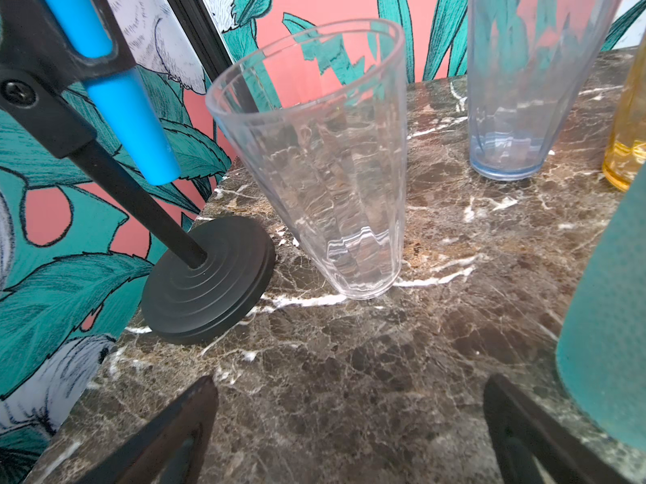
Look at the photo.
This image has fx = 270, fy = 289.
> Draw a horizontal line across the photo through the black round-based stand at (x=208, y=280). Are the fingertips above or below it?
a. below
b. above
a
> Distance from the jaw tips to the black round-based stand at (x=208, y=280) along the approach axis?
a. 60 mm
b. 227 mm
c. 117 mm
c
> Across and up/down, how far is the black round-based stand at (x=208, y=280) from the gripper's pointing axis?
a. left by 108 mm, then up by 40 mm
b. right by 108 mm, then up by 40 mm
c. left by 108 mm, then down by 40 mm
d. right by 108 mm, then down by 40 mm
c
